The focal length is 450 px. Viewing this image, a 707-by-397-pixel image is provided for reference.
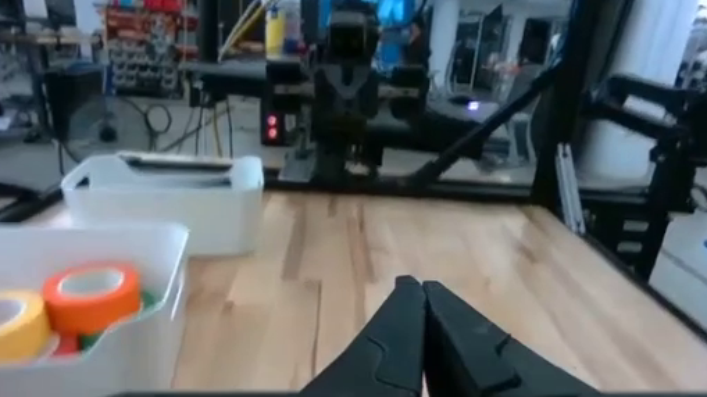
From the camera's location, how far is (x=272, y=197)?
0.70m

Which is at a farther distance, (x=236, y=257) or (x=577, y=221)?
(x=577, y=221)

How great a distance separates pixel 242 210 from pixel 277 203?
0.589ft

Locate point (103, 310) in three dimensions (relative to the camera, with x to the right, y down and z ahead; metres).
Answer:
(-0.173, 0.078, 0.318)

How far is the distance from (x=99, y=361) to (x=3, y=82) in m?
3.97

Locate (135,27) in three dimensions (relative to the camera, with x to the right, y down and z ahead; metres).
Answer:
(-1.548, -1.219, 3.345)

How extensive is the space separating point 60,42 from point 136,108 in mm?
707

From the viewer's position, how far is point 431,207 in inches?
27.76

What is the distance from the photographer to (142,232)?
0.36 metres

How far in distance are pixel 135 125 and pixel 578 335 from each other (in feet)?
11.11

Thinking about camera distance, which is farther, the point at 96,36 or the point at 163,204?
the point at 96,36

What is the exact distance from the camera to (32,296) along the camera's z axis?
31.5 cm

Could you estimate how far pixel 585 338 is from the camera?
0.39 meters

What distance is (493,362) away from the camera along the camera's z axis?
6.3 centimetres

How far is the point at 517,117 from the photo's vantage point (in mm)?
751

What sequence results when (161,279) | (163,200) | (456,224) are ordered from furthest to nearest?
(456,224) > (163,200) > (161,279)

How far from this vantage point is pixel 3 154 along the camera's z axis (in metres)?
3.06

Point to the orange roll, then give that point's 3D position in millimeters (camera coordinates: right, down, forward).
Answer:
(90, 297), at (-182, 69, 318)
